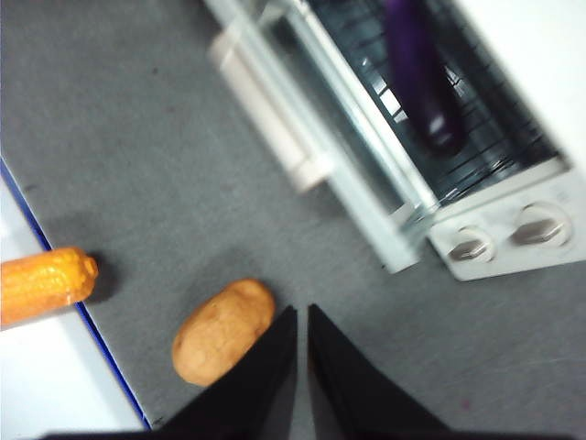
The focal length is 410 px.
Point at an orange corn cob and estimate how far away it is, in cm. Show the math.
Position in the image: (46, 283)
Edge pixels: (38, 253), (53, 312)
Size in pixels = sqrt((53 - 38)^2 + (312 - 253)^2) = 61 px
Physical size: about 4.3 cm
Depth = focal length * physical size / size in pixels = 410 * 4.3 / 61 = 28.9 cm
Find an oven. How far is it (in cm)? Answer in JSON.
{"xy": [513, 230], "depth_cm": 32.8}
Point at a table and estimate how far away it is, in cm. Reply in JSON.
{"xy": [138, 137], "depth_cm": 38.6}
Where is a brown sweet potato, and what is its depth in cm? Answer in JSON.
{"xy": [224, 331], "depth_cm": 31.3}
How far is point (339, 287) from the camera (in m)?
0.409
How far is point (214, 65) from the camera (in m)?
0.429
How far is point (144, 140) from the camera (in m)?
0.386
